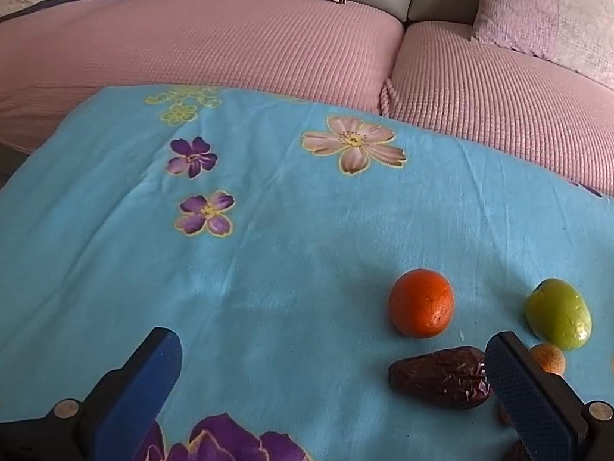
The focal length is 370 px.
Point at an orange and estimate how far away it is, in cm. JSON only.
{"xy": [421, 297], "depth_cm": 18.6}
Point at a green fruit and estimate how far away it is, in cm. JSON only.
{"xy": [557, 313], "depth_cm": 18.8}
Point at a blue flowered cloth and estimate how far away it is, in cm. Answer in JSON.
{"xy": [259, 226], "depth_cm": 23.9}
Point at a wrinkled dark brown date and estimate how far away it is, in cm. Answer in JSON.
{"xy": [448, 377], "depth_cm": 16.5}
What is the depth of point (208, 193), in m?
0.252
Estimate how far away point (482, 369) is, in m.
0.165
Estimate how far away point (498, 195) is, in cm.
28.9
